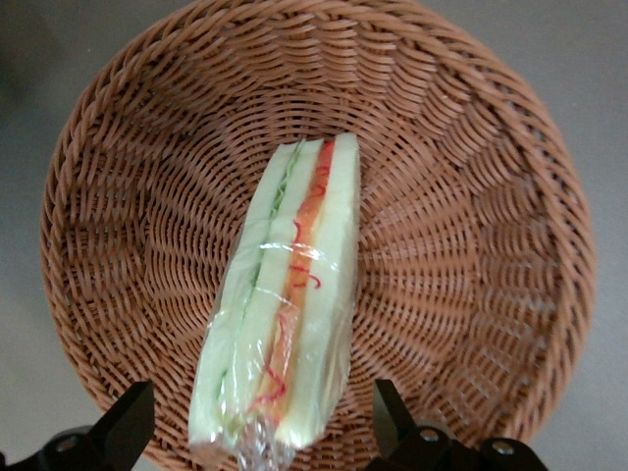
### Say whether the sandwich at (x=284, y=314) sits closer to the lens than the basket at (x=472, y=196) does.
Yes.

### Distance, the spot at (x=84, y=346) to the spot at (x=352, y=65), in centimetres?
Approximately 22.9 cm.

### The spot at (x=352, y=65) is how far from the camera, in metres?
Approximately 0.195 m.

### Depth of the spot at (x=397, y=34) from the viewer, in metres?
Approximately 0.169 m.

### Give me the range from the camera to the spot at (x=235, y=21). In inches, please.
Approximately 7.0 in.

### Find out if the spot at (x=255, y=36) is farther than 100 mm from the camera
Yes.

